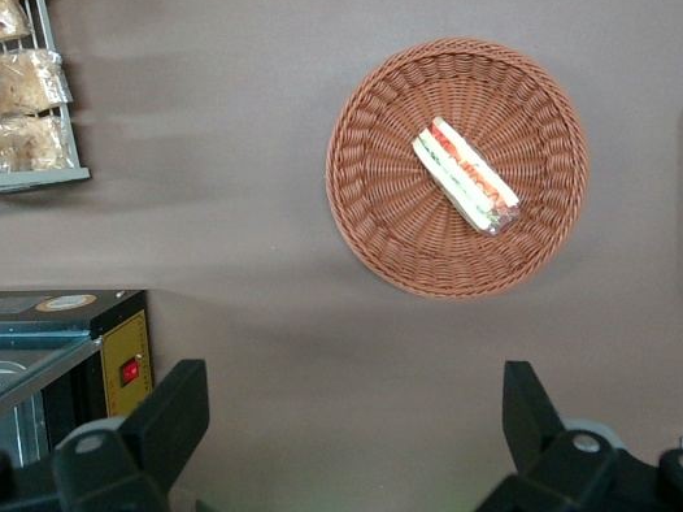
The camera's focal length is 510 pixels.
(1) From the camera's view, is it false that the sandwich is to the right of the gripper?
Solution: no
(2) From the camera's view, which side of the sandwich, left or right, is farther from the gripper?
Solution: right
